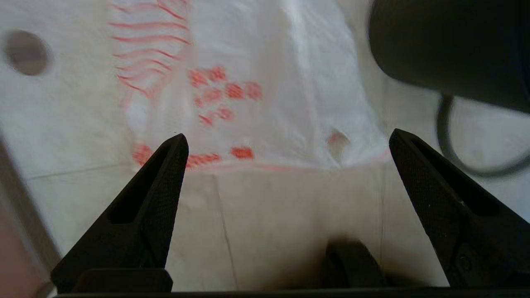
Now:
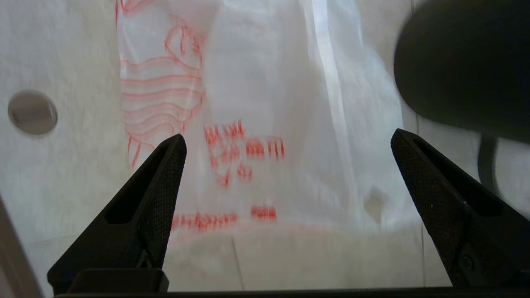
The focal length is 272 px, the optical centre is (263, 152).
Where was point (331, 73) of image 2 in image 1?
[297, 21]
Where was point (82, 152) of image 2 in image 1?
[75, 93]
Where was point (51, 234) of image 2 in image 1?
[51, 168]
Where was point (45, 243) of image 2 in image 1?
[46, 176]
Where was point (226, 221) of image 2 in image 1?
[208, 161]
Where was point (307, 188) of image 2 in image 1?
[278, 129]
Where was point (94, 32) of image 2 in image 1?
out of view
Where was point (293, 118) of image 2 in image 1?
[266, 62]
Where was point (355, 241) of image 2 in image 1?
[324, 186]
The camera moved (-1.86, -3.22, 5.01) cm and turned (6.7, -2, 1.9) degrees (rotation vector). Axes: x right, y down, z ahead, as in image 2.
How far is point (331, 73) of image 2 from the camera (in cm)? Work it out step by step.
In image 1: (297, 21)
Lens distortion: small
Corrected for the turn = (297, 21) rotated by (-6.7, 2, -1.9) degrees = (301, 57)
Disparity in x = 301 - 331 = -30 px
Pixels from centre = 301 - 263 = 38 px
Depth = (focal length * move right - pixels from centre * move ahead) / disparity = (272 * (-1.86) - 38 * 5.01) / (-30) = (-505.92 - 190.38) / (-30) = -696.3 / (-30) = 23.2 cm
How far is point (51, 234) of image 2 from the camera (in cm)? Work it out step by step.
In image 1: (51, 168)
Lens distortion: small
Corrected for the turn = (51, 168) rotated by (-6.7, 2, -1.9) degrees = (64, 206)
Disparity in y = 206 - 234 = -28 px
Pixels from centre = 206 - 152 = 54 px
Depth = (focal length * move down - pixels from centre * move ahead) / disparity = (272 * (-3.22) - 54 * 5.01) / (-28) = (-875.84 - 270.54) / (-28) = -1146.38 / (-28) = 40.9 cm
